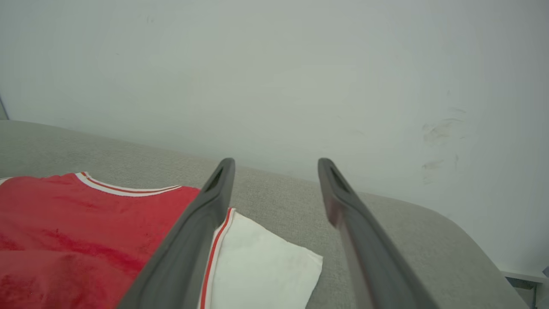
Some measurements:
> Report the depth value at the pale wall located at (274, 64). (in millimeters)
The camera is 495mm from the pale wall located at (274, 64).
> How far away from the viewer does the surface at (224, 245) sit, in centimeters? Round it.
24cm, roughly.
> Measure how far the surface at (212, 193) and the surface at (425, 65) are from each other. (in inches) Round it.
Close to 21in.
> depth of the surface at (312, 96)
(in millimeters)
The surface at (312, 96) sits about 511mm away.
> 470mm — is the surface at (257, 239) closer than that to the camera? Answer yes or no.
Yes.
